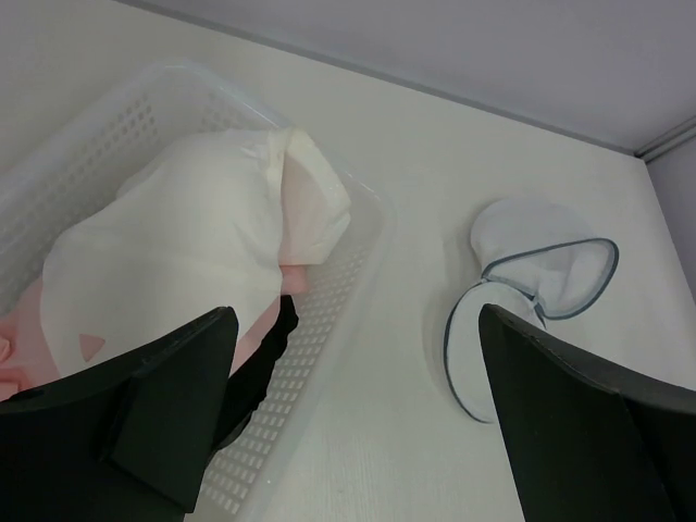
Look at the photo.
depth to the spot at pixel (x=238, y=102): 0.388m
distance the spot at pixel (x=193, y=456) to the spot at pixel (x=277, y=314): 0.261m
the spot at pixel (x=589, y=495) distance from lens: 0.078m
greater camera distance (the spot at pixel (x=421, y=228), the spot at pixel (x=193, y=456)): the spot at pixel (x=421, y=228)
